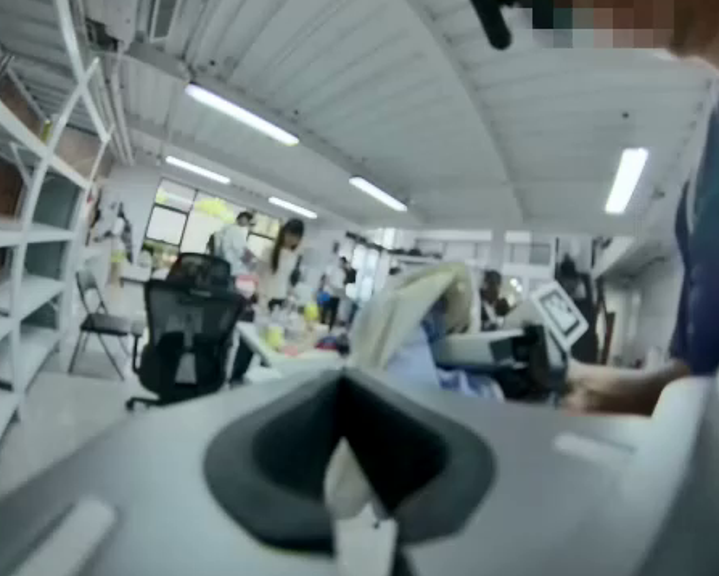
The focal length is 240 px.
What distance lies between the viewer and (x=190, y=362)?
3.444ft

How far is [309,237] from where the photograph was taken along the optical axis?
4.69 meters

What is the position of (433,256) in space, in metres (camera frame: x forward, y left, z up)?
(4.404, -1.376, 0.560)

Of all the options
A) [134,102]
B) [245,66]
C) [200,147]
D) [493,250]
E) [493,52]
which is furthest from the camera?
[493,250]

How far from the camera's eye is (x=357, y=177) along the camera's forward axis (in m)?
2.91

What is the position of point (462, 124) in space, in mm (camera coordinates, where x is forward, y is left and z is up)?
(1946, -1038, 1541)

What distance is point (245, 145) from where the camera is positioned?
3023 millimetres

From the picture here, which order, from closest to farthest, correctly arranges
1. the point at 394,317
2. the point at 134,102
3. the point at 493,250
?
the point at 394,317 → the point at 134,102 → the point at 493,250

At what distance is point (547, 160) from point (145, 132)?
211.69 inches

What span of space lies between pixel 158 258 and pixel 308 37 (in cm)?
483.9

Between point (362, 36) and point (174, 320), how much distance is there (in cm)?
216.3

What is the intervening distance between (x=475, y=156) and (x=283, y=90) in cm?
222.4

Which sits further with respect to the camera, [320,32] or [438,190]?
[438,190]

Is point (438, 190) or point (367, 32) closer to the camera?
point (367, 32)

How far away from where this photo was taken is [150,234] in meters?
3.79

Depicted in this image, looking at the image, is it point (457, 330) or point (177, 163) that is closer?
point (457, 330)

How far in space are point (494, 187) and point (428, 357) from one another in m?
3.38

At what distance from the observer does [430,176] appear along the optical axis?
10.185ft

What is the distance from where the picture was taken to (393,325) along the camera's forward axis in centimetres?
18.4

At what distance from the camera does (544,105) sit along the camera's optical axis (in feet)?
4.53

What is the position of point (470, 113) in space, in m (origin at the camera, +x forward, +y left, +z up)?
(1.506, -0.896, 1.311)

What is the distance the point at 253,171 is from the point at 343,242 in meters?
2.13

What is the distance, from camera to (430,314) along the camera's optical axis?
20.0cm
